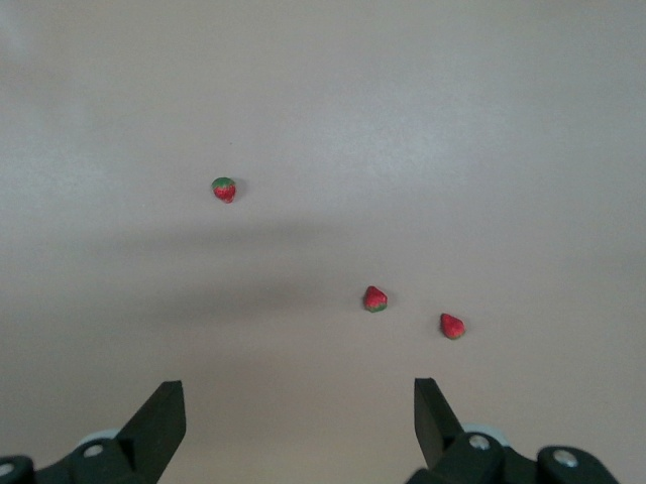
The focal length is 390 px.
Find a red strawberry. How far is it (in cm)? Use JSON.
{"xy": [451, 325], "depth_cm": 56.4}
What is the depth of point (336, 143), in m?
0.54
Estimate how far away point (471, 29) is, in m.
0.52
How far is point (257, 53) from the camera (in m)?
0.53
